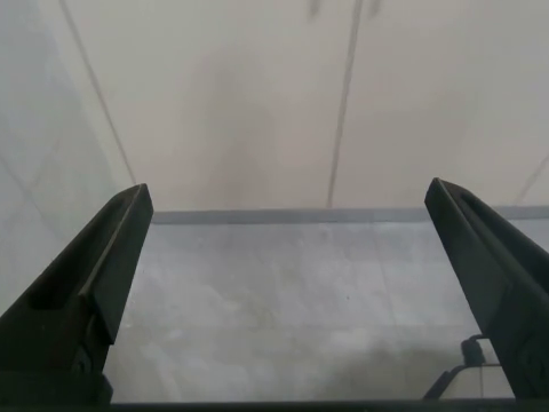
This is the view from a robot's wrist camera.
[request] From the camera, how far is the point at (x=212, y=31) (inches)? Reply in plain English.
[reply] The camera sees the point at (x=212, y=31) at a depth of 19.9 in.
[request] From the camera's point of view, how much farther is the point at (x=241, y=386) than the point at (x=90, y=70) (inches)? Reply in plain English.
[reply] From the camera, the point at (x=241, y=386) is more distant than the point at (x=90, y=70) by 4.7 in.
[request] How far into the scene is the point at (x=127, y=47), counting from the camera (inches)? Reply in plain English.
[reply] Relative to the camera, the point at (x=127, y=47) sits at a depth of 20.4 in.
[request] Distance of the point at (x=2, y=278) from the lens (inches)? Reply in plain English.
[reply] The point at (x=2, y=278) appears at a camera distance of 16.6 in.
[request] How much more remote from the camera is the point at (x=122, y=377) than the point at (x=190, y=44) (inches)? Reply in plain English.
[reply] The depth of the point at (x=122, y=377) exceeds that of the point at (x=190, y=44) by 5.8 in.
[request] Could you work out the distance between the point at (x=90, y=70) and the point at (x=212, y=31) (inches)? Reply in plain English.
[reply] The straight-line distance between the point at (x=90, y=70) and the point at (x=212, y=31) is 7.6 in.
